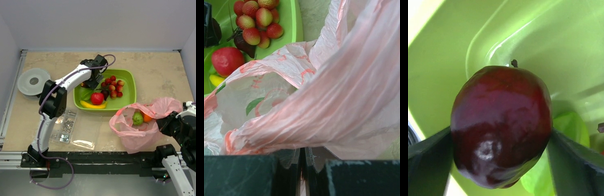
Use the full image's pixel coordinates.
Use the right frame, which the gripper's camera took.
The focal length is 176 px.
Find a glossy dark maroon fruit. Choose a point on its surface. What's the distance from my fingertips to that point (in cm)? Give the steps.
Where the fingertips would meet: pixel (501, 128), depth ≈ 14.8 cm
Glossy dark maroon fruit: pixel (498, 106), depth ≈ 9.9 cm
Forward = object depth - fingertip depth = 9.9 - 14.8 = -4.9 cm
Right of the fingertips ≈ 0.1 cm
Down from the fingertips ≈ -2.0 cm
Straight-line distance = √(forward² + right² + down²) = √((-4.9)² + 0.1² + (-2.0)²) = 5.3 cm
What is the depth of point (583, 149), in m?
0.092
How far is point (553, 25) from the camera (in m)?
0.138
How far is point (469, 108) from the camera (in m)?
0.103
